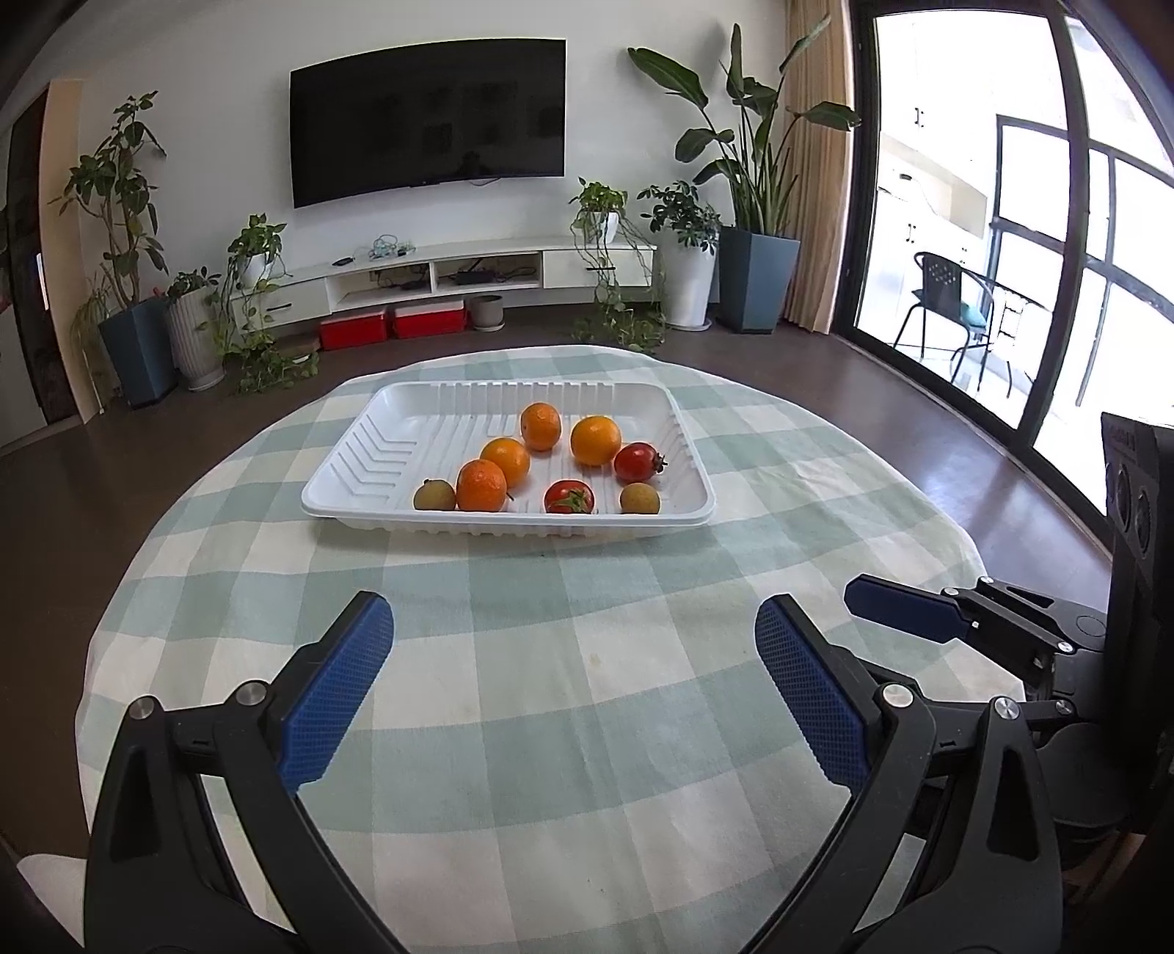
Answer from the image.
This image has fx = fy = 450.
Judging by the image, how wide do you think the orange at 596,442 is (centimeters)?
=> 3.8 centimeters
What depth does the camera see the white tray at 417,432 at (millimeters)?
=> 396 millimeters
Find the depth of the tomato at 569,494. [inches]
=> 10.9 inches
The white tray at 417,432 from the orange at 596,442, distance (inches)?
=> 6.7 inches
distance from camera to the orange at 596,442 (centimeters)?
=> 33.7 centimeters
